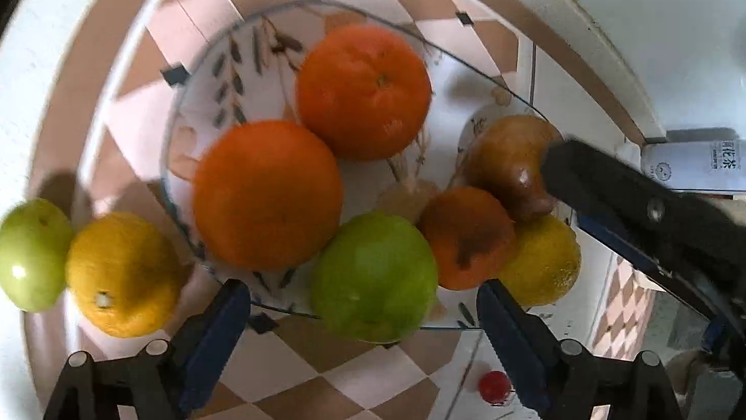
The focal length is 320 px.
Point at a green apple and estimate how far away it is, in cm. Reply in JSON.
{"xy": [375, 279], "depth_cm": 11.1}
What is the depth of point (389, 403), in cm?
18.8
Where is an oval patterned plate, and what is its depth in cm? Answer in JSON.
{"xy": [244, 75], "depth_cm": 13.7}
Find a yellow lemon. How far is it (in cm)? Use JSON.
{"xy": [124, 272], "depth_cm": 9.1}
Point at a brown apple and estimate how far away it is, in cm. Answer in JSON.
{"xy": [503, 163], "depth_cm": 15.1}
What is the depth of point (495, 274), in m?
0.15
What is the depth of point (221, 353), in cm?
8.3
